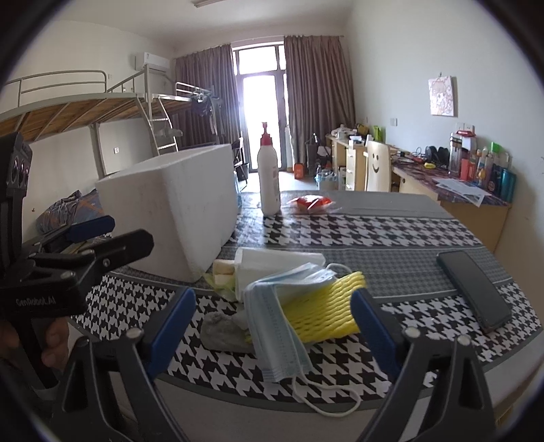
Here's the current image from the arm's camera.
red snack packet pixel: <311, 202>
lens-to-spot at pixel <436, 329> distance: 15.9 centimeters.
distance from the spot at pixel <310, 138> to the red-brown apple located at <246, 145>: Not found.
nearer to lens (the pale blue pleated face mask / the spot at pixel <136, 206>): The pale blue pleated face mask.
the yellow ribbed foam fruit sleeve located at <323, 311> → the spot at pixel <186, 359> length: 14.1 centimeters.
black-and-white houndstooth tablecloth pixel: <374, 231>
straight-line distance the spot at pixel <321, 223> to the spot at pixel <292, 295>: 24.3 centimeters.
